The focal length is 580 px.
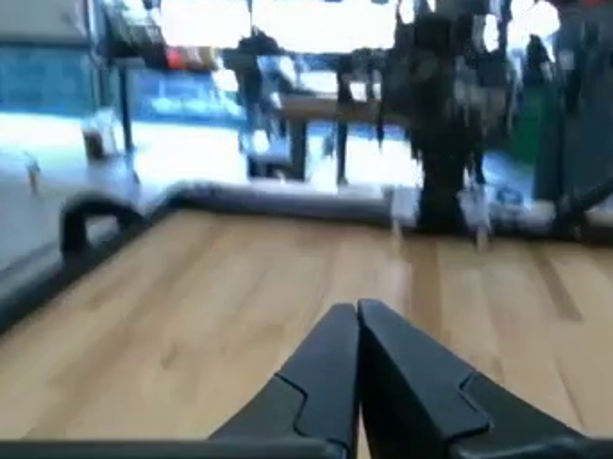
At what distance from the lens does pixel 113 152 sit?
4274mm

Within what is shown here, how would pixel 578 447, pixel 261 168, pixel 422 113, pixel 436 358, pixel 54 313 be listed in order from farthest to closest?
pixel 261 168 > pixel 422 113 > pixel 54 313 > pixel 436 358 > pixel 578 447

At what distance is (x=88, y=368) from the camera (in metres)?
0.434

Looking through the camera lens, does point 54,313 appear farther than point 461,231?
No

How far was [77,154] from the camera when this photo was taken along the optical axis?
4.195 m

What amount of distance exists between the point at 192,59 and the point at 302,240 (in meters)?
3.507

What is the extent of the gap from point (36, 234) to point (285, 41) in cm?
199.1

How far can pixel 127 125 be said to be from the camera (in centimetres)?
426.3

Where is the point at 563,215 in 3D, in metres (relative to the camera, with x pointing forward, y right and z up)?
(0.732, 0.324, 0.018)

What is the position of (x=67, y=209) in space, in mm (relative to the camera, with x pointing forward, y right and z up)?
(693, -289, 24)

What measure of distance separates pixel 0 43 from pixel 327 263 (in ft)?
14.718

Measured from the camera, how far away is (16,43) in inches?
166.42

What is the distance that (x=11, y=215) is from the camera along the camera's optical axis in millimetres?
3274

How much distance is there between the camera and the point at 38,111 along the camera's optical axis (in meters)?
4.378

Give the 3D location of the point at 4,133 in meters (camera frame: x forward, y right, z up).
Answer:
(4.385, -2.314, 0.740)

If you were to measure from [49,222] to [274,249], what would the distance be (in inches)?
112.22

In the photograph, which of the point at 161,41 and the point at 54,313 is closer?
the point at 54,313

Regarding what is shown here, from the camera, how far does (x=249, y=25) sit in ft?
12.587

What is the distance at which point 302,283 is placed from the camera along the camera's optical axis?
595 mm

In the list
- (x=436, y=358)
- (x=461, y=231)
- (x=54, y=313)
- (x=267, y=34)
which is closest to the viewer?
(x=436, y=358)

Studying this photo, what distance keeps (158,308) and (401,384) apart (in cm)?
48.4

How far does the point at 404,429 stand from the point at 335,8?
156.10 inches

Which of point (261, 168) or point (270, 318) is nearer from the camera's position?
point (270, 318)
